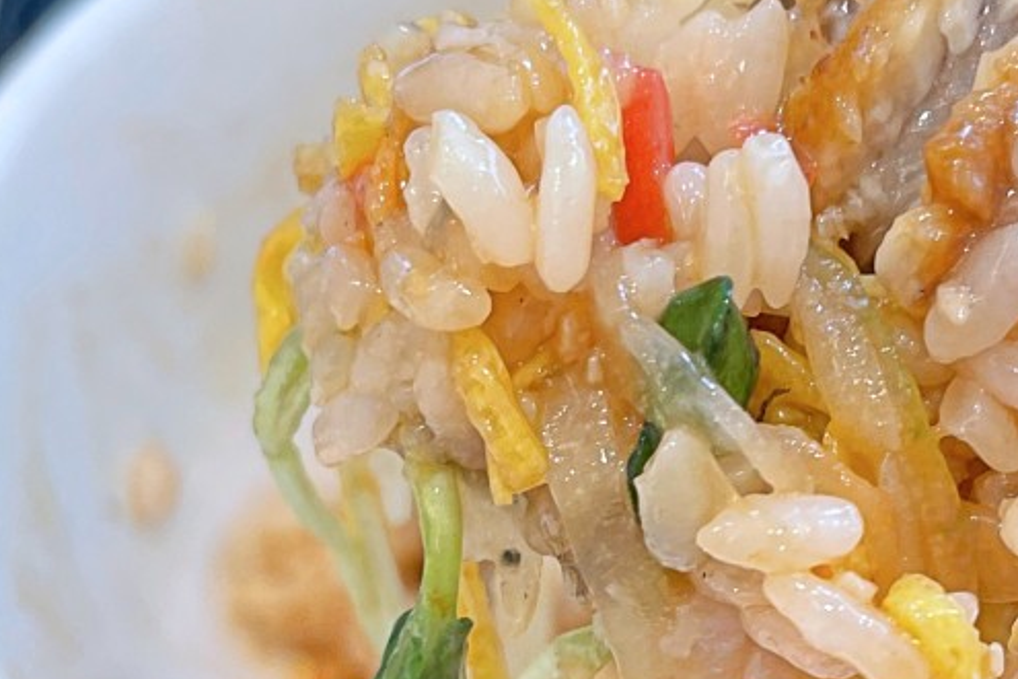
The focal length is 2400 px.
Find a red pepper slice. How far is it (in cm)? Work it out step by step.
Pixel: (644, 159)
Edge pixels: (644, 241), (646, 68)
Size in the image = √((646 − 644)² + (241 − 68)²) = 173 px
Actual size ≈ 1.2 cm
Depth = focal length × actual size / size in the image = 2400 × 1.2 / 173 = 16.6 cm
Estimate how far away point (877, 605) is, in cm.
15.2
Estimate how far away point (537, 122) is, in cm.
15.8
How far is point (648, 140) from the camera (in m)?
0.162
